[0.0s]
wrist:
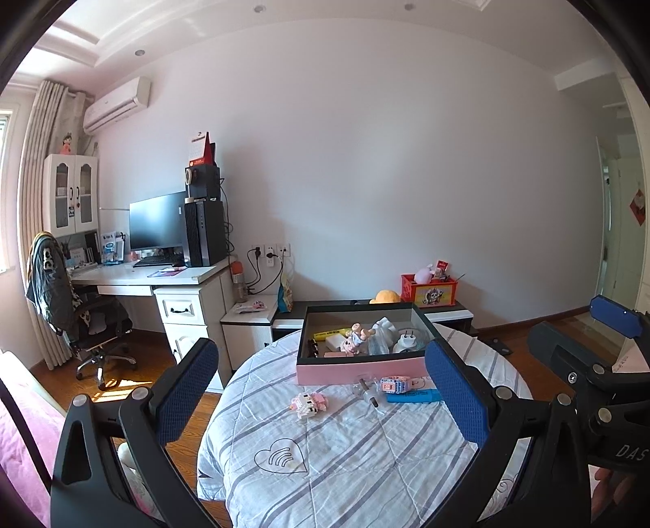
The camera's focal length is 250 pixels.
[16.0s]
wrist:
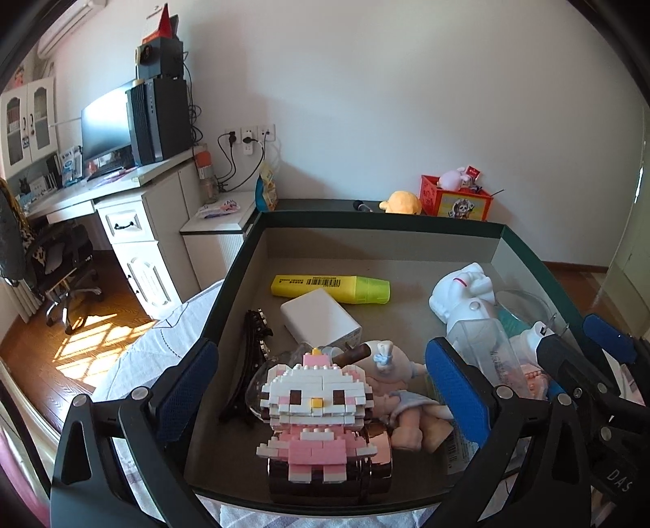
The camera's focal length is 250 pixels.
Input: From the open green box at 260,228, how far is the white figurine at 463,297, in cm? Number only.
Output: 18.7
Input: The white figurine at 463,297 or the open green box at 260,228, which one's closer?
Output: white figurine
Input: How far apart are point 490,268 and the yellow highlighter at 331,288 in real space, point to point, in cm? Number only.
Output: 20.4
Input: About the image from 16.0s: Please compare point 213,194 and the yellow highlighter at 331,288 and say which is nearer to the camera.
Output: yellow highlighter at 331,288
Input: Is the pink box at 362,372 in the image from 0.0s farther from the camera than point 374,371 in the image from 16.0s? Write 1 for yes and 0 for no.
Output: 1
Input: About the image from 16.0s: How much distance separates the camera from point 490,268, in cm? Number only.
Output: 25.3
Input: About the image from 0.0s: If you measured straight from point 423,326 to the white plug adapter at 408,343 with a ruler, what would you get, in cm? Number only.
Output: 12.1
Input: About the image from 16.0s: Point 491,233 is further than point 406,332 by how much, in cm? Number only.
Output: 5.2
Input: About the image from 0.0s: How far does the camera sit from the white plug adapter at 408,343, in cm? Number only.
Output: 43.6
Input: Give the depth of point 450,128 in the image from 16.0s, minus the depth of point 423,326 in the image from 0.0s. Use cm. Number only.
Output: 44.4
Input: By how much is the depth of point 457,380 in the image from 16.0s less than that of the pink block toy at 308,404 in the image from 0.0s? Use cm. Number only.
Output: 25.8
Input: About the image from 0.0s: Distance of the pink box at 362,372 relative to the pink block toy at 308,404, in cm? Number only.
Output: 11.6
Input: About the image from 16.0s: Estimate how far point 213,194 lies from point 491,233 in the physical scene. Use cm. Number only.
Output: 118.0
